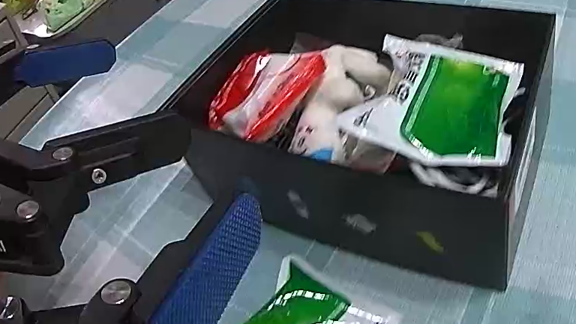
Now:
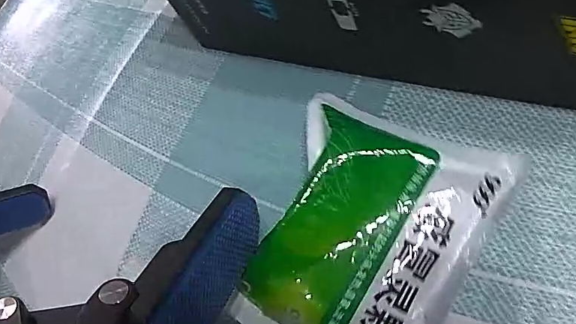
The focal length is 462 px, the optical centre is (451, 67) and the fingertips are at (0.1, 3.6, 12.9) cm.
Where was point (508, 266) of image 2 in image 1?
out of view
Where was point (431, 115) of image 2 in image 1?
[355, 272]
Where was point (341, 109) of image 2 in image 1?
[299, 265]
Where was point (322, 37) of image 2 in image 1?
[289, 215]
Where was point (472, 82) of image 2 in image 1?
[380, 257]
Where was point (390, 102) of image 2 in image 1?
[331, 261]
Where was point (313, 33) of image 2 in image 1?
[284, 213]
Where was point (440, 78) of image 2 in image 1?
[361, 252]
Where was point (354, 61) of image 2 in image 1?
[310, 233]
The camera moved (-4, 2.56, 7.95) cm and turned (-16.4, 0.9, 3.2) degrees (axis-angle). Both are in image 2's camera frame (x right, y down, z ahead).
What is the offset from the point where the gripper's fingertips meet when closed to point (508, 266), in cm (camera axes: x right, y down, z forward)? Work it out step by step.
Match in image 1: out of view, so can't triangulate
Estimated depth ≈ 11.4 cm
Right of the camera ≈ 1.5 cm
Down from the camera ≈ 5.3 cm
Offset = (right, down, depth) - fingertips = (1.5, 5.3, 11.4) - (0.1, 3.6, 12.9) = (1.4, 1.7, -1.5) cm
Between the fingers? maybe
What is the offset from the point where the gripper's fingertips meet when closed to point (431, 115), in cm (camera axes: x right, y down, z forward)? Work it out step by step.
Match in image 1: (355, 272)
Lens distortion: too large to triangulate
Estimated depth ≈ 14.4 cm
Right of the camera = (x - centre x) · depth / focal length = (431 - 451) · 14.4 / 462 = -0.6 cm
Down from the camera = (y - centre y) · depth / focal length = (115 - 67) · 14.4 / 462 = 1.5 cm
Offset = (right, down, depth) - fingertips = (-0.6, 1.5, 14.4) - (0.1, 3.6, 12.9) = (-0.7, -2.1, 1.5) cm
Between the fingers? no
